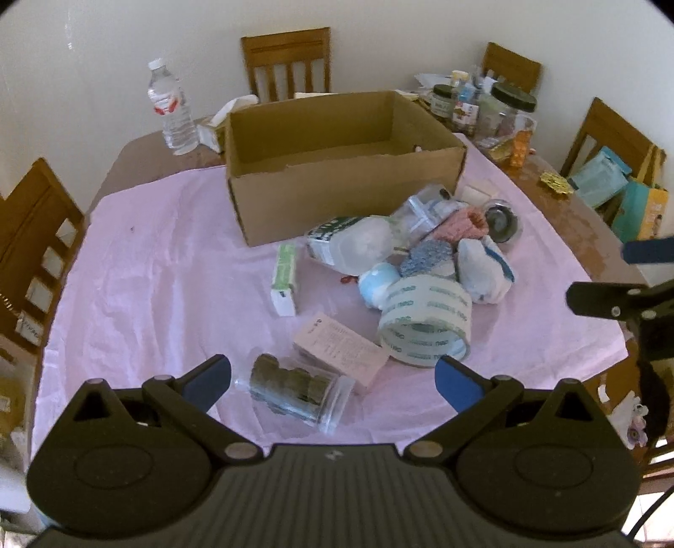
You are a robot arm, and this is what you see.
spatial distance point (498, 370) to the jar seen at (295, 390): 0.20 m
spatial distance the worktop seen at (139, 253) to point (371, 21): 1.38 m
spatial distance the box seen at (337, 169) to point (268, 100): 1.18 m
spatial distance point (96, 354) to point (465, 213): 0.44 m
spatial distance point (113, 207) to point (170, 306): 0.30 m
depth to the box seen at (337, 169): 0.32 m
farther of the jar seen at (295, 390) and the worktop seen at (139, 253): the worktop
